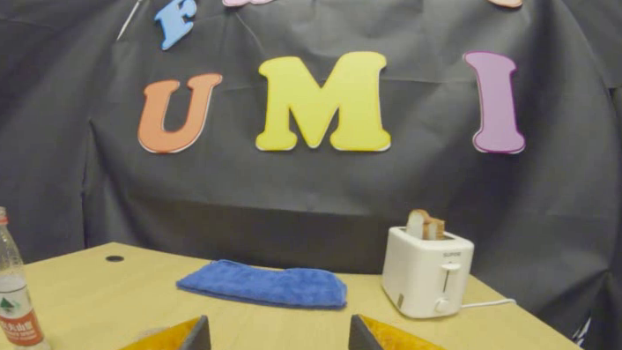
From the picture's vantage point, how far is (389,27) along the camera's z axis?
0.72 m

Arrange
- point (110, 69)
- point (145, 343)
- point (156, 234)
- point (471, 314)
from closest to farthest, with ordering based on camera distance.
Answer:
1. point (145, 343)
2. point (471, 314)
3. point (156, 234)
4. point (110, 69)

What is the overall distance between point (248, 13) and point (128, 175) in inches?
30.92

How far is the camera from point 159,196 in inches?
30.83

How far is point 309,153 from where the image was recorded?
2.350 ft

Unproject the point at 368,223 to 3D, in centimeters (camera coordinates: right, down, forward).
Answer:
(13.9, 12.9, 65.9)

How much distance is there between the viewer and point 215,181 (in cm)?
75.6

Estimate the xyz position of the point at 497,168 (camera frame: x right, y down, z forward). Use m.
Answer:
(0.448, -0.026, 0.576)

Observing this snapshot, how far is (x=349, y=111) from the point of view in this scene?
0.70m

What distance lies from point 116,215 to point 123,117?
0.42 m

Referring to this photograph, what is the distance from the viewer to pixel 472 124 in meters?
0.60

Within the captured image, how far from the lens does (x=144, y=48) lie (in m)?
0.99

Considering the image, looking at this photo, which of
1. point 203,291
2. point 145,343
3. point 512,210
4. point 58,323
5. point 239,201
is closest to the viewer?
point 145,343

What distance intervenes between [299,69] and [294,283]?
636 mm

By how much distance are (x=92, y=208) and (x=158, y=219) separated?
366 mm

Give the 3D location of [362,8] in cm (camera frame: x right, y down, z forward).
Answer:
(18.2, -61.2, 76.5)

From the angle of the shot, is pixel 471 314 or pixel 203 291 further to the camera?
pixel 203 291

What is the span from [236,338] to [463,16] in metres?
1.07

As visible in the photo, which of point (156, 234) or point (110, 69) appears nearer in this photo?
point (156, 234)

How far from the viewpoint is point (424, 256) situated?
42.0cm

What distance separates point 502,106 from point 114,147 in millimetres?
1220

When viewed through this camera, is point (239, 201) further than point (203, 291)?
Yes

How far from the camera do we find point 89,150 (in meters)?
0.89
